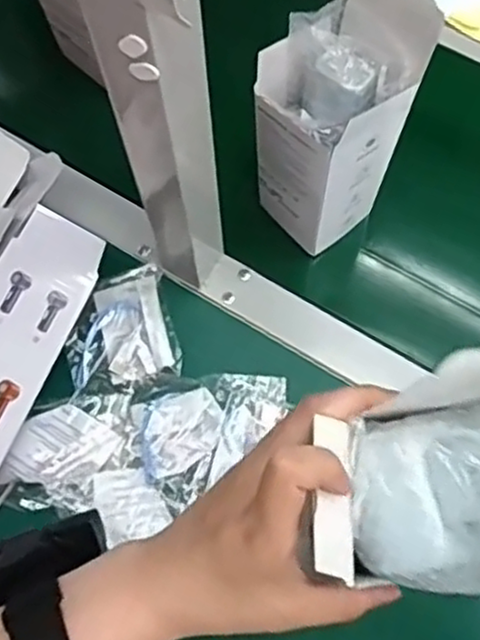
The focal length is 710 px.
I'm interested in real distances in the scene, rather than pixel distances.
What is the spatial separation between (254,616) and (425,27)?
33.3 cm

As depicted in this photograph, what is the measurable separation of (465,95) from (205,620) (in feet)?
2.173

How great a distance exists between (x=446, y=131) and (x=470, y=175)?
60 millimetres

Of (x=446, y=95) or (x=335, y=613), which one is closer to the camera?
(x=335, y=613)

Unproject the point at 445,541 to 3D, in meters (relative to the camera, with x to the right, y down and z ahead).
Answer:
(0.085, 0.089, 0.302)

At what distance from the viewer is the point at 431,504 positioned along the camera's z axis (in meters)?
0.302

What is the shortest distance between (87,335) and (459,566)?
36.5 cm

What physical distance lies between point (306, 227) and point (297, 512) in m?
0.318

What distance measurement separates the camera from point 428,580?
308 millimetres

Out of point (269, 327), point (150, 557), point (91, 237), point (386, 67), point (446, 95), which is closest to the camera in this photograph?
point (150, 557)

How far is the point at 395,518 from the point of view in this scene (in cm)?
31.0

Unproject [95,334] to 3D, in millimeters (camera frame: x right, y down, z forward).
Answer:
(-116, 10, 585)

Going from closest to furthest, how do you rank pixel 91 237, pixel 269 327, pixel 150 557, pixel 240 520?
pixel 240 520 < pixel 150 557 < pixel 91 237 < pixel 269 327

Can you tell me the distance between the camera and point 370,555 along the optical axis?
1.039ft

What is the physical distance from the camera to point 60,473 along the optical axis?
1.807ft

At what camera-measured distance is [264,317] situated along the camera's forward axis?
605 millimetres

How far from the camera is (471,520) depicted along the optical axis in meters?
0.295

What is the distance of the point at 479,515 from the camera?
11.57 inches

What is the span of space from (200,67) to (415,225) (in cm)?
55.5

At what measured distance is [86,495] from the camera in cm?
55.0

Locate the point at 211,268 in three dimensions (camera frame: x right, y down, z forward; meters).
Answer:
(-0.024, -0.044, 0.597)

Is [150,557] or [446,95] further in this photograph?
[446,95]

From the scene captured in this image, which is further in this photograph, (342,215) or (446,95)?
(446,95)
